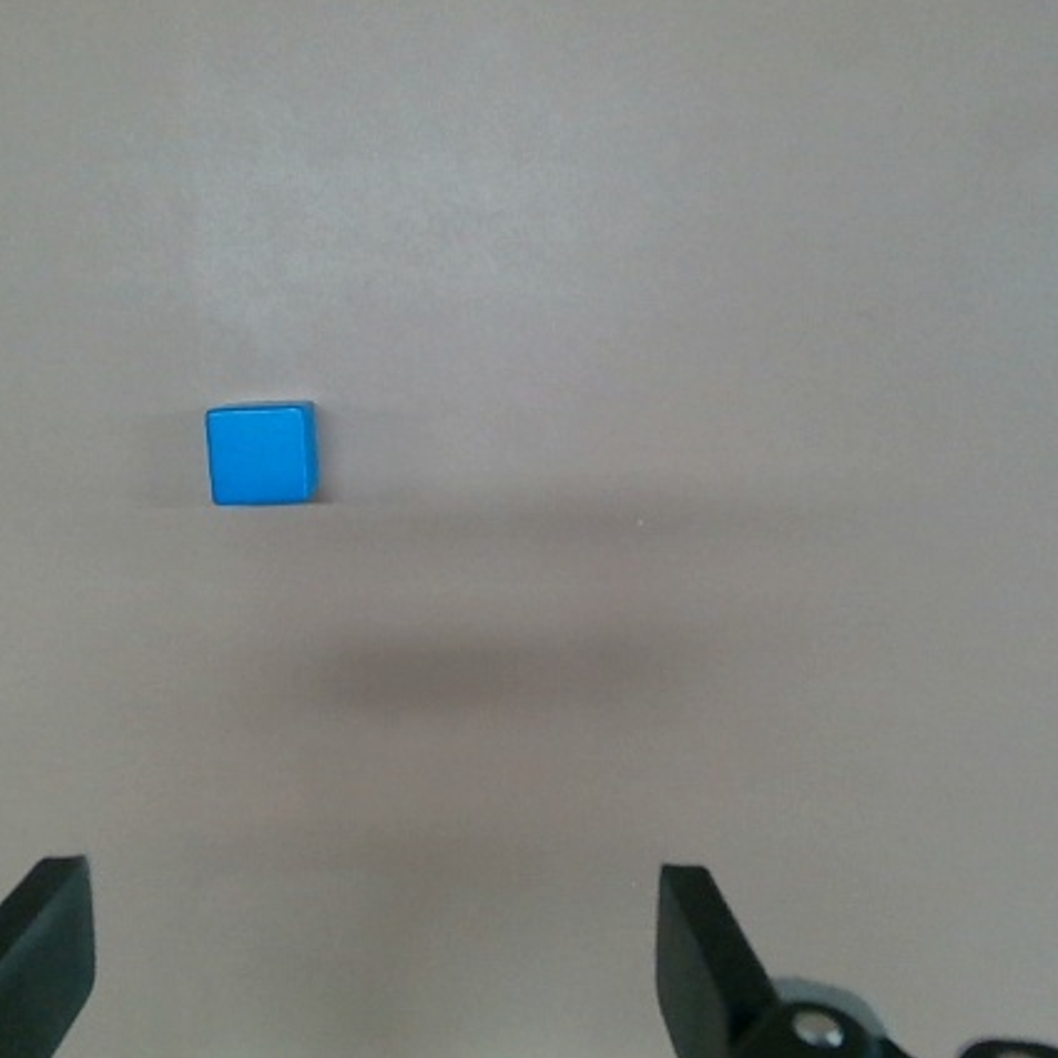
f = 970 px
will need to grip the blue cube at (x=260, y=444), how wide is it
Use cm.
5.4 cm.
What distance is the blue cube at (x=260, y=444) from the camera at in cm?
49.0 cm.
